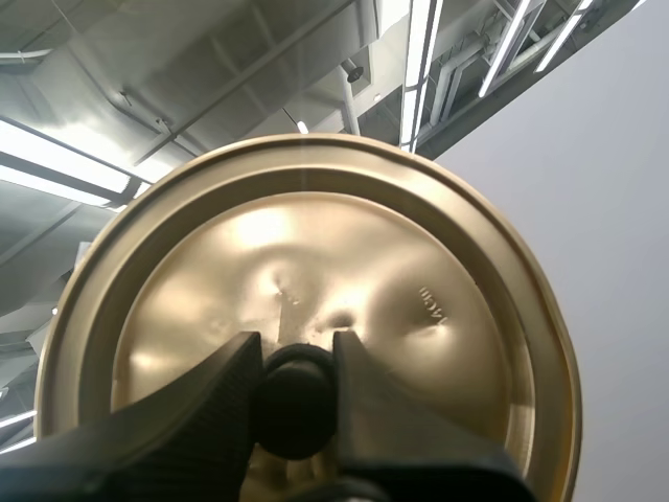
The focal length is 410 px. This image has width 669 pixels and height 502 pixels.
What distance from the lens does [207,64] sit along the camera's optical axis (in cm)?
106.1

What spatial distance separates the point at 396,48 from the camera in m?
1.537

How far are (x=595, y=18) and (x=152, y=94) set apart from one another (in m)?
1.879

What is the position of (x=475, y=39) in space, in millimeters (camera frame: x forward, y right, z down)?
(1706, 564, -892)

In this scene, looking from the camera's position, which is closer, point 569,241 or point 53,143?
point 569,241

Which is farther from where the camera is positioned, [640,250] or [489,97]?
[489,97]

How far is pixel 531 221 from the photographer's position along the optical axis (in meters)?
0.322

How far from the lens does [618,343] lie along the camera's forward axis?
0.291 m

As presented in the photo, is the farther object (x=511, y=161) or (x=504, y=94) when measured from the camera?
(x=504, y=94)

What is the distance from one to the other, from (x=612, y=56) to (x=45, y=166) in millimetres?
1010

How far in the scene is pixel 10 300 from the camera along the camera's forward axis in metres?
1.496

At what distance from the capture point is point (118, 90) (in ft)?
3.317

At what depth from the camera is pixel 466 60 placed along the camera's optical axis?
1.787 meters

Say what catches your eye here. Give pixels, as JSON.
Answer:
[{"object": "black knob", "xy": [296, 413]}]

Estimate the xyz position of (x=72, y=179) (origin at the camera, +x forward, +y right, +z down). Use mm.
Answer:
(946, -632, -166)

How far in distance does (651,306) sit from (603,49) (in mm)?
223

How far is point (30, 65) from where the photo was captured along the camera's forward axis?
90.1 centimetres

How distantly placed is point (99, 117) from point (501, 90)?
187.7 cm
